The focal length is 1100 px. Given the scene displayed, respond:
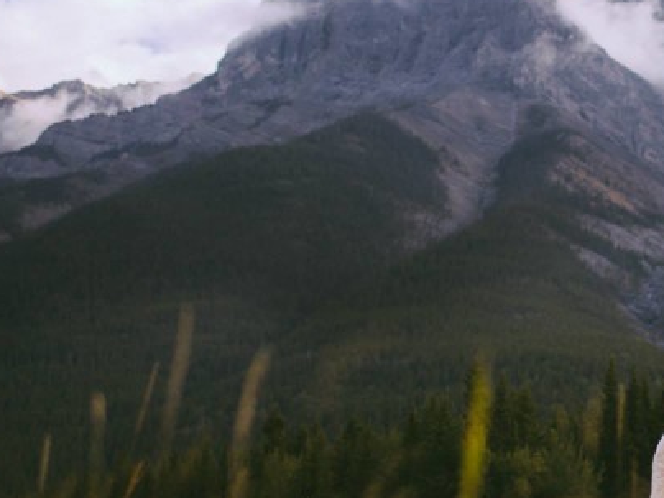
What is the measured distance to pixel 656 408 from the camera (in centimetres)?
6631

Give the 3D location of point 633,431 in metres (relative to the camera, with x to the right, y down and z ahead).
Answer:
(16.81, 10.27, 60.77)

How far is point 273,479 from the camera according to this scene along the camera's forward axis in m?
55.5

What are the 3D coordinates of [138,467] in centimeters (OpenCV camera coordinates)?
(-78, 90, 495)

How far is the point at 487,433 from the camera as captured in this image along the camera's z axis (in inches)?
2410

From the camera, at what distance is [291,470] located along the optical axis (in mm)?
61298

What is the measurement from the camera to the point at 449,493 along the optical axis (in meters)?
62.7

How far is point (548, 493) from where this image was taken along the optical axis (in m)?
56.0

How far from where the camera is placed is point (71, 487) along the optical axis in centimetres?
829

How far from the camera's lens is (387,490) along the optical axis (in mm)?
59617

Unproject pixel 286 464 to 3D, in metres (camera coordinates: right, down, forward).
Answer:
(-2.15, 11.40, 61.54)

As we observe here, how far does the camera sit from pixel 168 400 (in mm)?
5123
